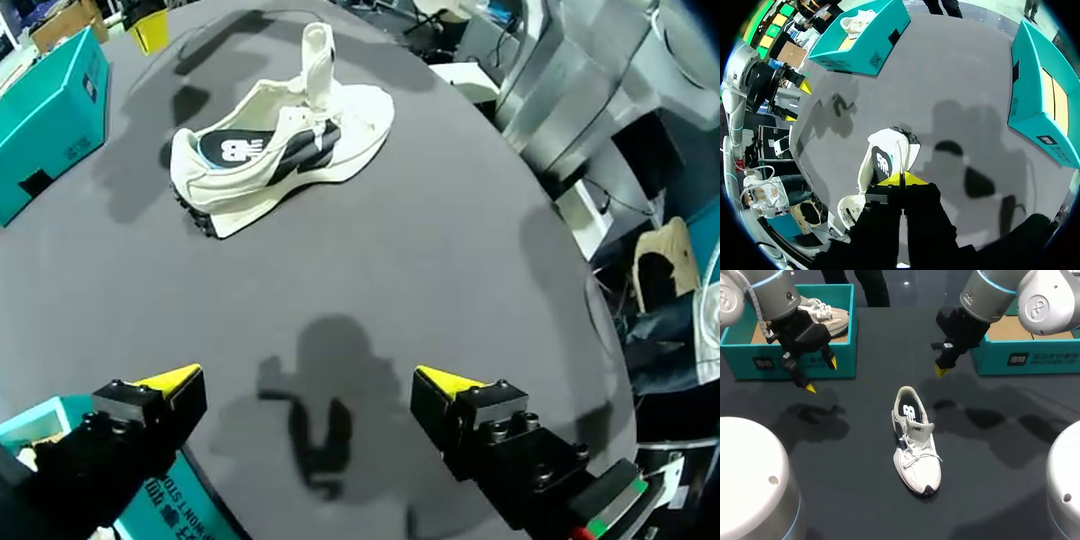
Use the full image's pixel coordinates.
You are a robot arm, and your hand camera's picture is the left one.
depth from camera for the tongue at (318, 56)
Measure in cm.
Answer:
It's about 18.9 centimetres away.
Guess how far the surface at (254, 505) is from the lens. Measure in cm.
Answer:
About 20.8 centimetres.
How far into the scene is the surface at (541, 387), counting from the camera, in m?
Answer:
Its depth is about 0.299 metres.
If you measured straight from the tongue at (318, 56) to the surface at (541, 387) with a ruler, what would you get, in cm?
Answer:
The distance is about 43.7 centimetres.
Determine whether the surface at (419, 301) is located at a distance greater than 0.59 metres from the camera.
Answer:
No.
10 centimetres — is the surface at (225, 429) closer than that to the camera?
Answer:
No.
